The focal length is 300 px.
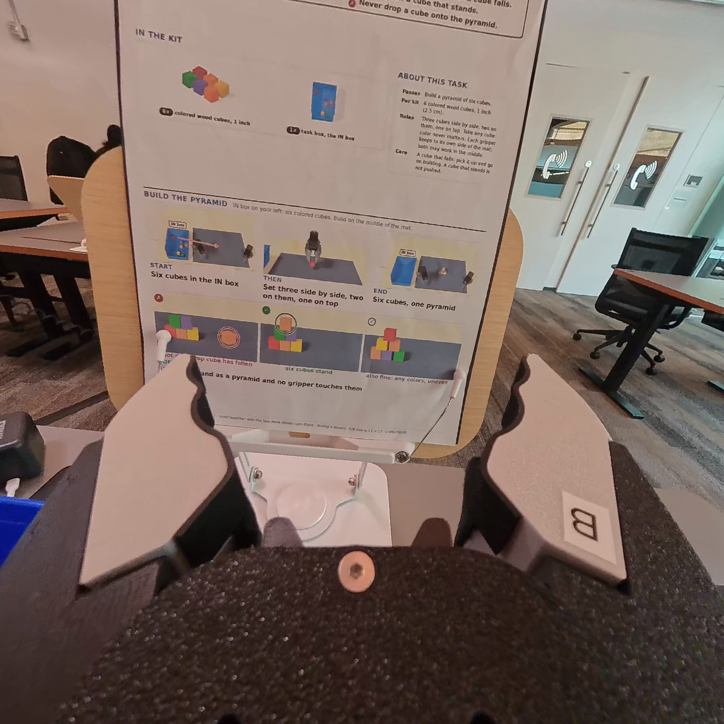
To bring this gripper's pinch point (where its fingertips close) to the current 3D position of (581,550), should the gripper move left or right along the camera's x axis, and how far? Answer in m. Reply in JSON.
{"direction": "right", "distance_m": 0.043}

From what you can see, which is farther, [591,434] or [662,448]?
[662,448]

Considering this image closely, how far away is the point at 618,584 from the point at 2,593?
0.104m

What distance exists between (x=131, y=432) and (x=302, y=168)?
0.215m

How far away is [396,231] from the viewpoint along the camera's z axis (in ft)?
0.773

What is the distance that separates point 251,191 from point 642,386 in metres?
2.979

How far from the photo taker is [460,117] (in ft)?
0.717

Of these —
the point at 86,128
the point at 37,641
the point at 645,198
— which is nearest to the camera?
the point at 37,641

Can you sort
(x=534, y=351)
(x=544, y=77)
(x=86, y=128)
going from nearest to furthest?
(x=534, y=351) < (x=544, y=77) < (x=86, y=128)

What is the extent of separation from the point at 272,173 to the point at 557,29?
15.899 ft

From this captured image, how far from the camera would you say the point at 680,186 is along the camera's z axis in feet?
12.432

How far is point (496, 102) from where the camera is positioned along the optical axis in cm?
21.7

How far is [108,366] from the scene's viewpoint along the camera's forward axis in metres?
0.262

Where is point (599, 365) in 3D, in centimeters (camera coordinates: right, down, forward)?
(194.5, 2.6, 248.9)

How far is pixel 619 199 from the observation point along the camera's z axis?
386.8 cm

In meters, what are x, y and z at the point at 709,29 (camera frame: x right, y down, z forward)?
(3.525, -3.368, 3.078)

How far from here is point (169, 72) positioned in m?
0.206

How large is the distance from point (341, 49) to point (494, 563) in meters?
0.295

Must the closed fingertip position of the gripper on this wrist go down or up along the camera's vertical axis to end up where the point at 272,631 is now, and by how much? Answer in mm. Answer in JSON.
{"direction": "down", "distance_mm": 47}

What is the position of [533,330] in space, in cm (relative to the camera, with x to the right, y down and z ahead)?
(171.2, -31.1, 304.1)

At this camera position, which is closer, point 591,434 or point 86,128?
point 591,434

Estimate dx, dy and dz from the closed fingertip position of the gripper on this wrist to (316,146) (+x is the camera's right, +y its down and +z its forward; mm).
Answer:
(-31, -147, 75)

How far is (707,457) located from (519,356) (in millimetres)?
1160

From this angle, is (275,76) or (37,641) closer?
(37,641)

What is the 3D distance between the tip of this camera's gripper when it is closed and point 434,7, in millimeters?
245

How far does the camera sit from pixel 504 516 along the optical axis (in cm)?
6.4

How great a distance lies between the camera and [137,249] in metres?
0.234
